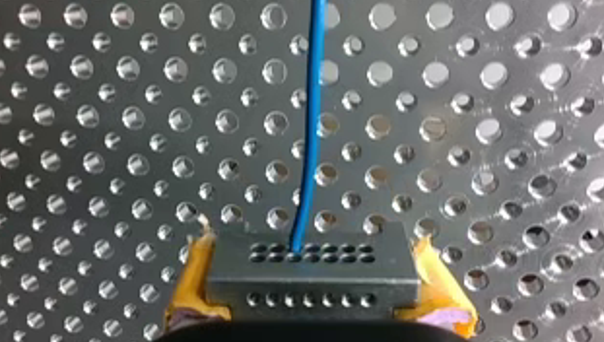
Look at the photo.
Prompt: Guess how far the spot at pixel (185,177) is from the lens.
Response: About 24.3 cm

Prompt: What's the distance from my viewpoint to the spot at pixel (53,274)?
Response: About 27.1 cm

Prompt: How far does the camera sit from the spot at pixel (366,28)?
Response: About 21.2 cm

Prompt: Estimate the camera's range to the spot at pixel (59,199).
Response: About 25.9 cm

